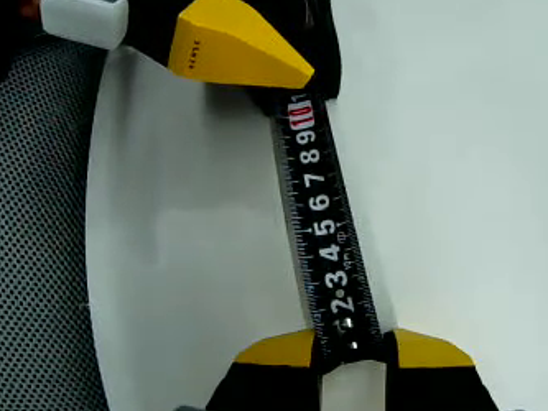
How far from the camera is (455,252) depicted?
13.1 centimetres

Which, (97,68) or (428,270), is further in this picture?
(97,68)

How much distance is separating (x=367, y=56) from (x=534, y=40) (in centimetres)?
10.1

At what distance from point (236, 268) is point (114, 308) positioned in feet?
0.249

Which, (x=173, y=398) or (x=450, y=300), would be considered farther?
(x=173, y=398)

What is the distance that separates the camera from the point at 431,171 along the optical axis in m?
0.141

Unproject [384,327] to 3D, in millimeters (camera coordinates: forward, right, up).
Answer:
(132, 43, -52)

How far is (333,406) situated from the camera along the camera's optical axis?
0.130 m

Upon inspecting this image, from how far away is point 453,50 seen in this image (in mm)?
151

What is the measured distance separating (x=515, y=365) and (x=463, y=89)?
13.5cm

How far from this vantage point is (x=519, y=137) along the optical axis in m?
0.132

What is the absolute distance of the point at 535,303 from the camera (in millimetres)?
115

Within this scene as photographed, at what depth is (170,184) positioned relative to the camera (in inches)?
6.88

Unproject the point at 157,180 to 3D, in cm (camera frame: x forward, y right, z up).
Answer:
(17.8, -6.2, 1.2)

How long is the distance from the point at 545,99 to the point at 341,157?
0.112 metres

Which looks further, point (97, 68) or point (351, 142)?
point (97, 68)

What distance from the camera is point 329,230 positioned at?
119 mm
